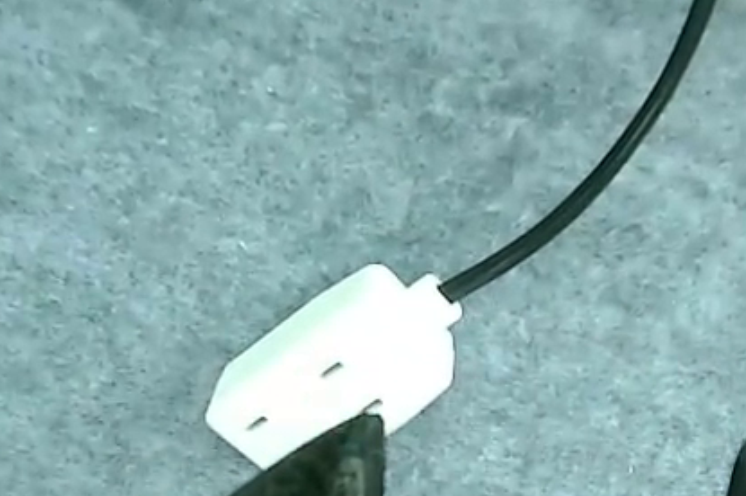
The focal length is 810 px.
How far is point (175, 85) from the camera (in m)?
0.163
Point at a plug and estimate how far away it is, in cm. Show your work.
Position in the image: (367, 347)
Edge pixels: (241, 450), (443, 297)
Size in pixels = sqrt((443 - 241)**2 + (450 - 297)**2) = 253 px
True size ~ 5.4 cm
Depth = focal length * true size / size in pixels = 810 * 5.4 / 253 = 17.3 cm
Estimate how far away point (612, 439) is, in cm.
19.5
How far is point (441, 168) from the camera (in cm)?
16.9
